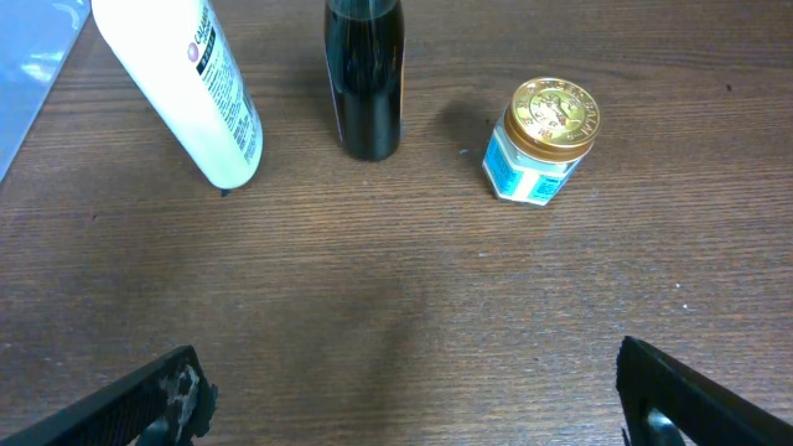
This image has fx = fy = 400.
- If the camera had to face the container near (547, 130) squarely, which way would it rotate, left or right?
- Right
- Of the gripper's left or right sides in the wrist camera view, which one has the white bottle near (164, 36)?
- Left
